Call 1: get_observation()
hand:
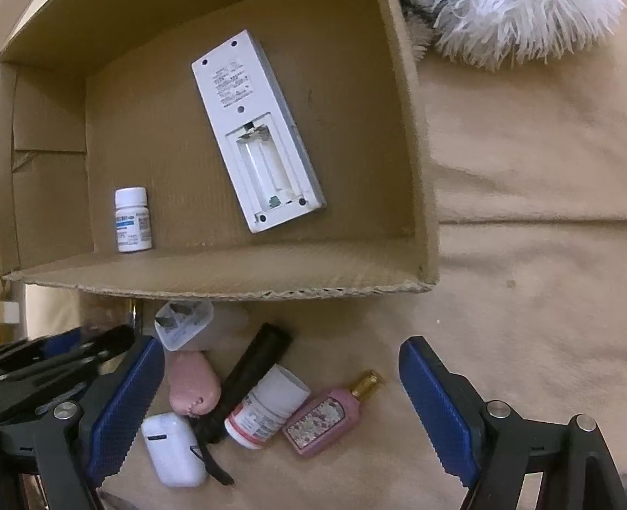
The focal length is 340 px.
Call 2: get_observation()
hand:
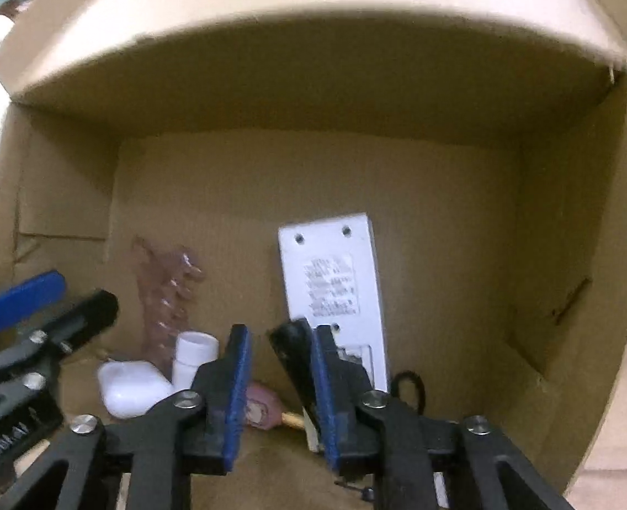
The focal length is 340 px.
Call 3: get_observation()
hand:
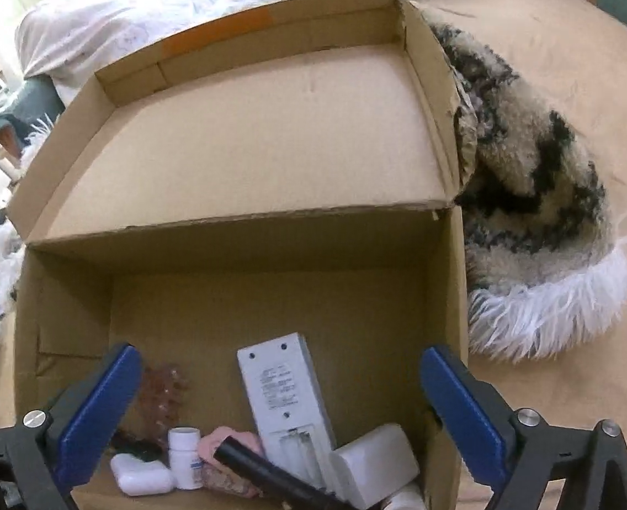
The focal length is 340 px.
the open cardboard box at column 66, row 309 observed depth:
22.1 centimeters
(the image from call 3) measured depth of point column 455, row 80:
12.3 centimeters
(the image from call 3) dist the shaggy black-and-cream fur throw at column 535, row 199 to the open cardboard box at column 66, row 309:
37.3 centimeters
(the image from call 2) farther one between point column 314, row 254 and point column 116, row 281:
point column 116, row 281
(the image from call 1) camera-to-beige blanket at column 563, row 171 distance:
15.2 centimeters
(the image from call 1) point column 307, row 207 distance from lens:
18.2 centimeters
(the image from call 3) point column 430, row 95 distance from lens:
15.6 centimeters
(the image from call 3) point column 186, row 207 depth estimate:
15.7 centimeters
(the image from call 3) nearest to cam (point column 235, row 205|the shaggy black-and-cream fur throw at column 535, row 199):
point column 235, row 205
